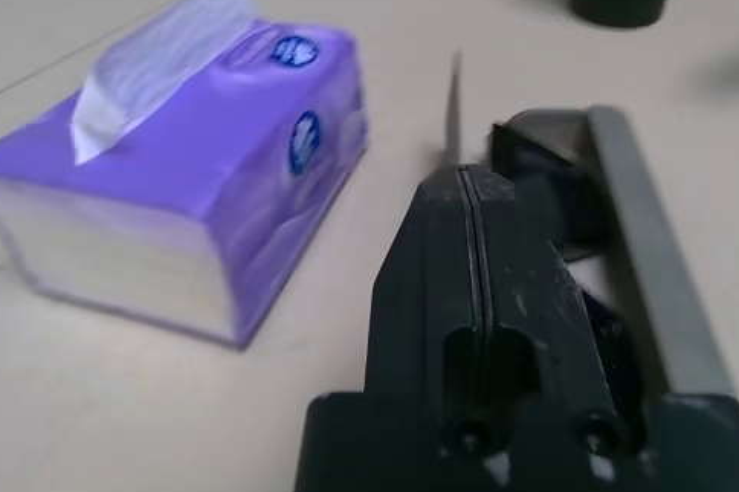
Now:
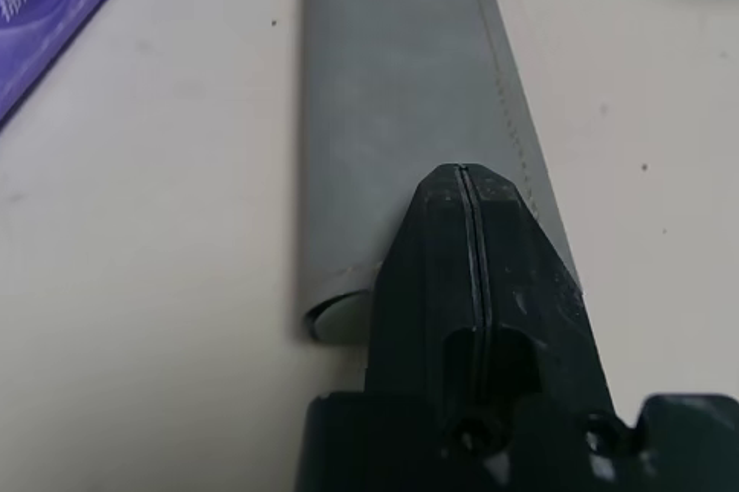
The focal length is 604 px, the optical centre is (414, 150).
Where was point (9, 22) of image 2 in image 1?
[298, 211]
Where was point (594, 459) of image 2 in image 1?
on the gripper
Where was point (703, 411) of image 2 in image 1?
on the gripper
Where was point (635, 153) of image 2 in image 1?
out of view
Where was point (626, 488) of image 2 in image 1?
on the gripper
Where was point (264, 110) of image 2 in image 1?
hidden
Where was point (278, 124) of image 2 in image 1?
hidden
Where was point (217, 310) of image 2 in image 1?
hidden
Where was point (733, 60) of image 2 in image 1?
out of view
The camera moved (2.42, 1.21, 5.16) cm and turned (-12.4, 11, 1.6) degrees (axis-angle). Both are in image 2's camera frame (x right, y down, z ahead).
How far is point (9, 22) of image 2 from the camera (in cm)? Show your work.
Match in image 1: (298, 211)
Lens distortion: small
With the camera's turn undone = (298, 211) rotated by (12.4, -11, -1.6) degrees = (171, 84)
Parallax in x = 171 - 9 = 162 px
Pixels from centre = 171 - 414 = -243 px
Depth = (focal length * move right - pixels from centre * move ahead) / parallax = (604 * 2.42 - (-243) * 5.16) / 162 = (1461.68 - (-1253.88)) / 162 = 2715.56 / 162 = 16.8 cm
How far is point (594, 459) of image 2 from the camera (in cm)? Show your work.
Match in image 1: it moves with the camera, so can't triangulate
Depth ~ 5.7 cm
